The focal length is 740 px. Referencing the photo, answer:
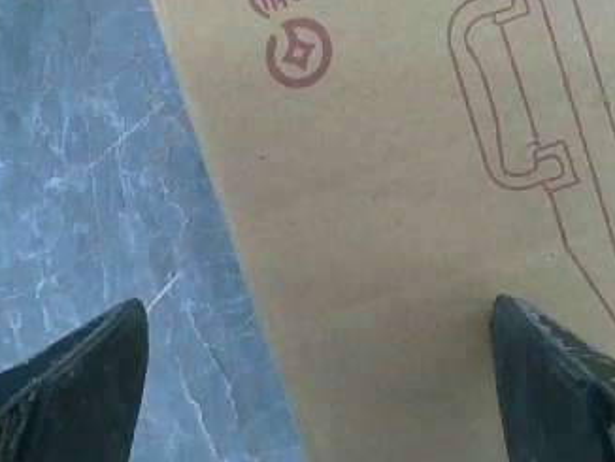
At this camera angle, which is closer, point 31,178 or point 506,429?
point 506,429

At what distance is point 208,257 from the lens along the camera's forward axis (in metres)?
0.385

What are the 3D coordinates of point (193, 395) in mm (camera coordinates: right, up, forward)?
(-60, -87, 393)

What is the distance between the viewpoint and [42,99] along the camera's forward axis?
41.0 cm

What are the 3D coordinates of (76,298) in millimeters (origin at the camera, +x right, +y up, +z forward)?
(-128, -38, 413)

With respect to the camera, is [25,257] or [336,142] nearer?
[336,142]

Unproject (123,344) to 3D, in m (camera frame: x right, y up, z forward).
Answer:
(-0.033, -0.020, 0.134)

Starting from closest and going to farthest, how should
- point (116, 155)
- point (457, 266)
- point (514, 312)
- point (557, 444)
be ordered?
point (557, 444) → point (514, 312) → point (457, 266) → point (116, 155)

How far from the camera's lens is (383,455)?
0.163 m

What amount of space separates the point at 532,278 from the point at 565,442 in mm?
53

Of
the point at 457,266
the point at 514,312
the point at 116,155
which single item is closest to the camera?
the point at 514,312

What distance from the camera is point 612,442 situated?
0.282 feet

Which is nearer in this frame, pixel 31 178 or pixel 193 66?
pixel 193 66

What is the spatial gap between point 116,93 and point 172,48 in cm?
23.4

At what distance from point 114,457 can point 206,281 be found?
0.259 m

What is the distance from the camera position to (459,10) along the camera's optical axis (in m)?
0.152

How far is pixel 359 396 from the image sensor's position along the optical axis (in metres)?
0.164

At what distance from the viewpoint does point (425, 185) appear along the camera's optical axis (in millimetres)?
156

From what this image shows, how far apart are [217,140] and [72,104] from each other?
26.0 centimetres

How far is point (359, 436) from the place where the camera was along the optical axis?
0.165 metres

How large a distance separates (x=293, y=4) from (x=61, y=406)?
10.1cm

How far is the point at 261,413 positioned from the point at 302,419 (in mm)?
220

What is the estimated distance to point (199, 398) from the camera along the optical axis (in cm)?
39.2
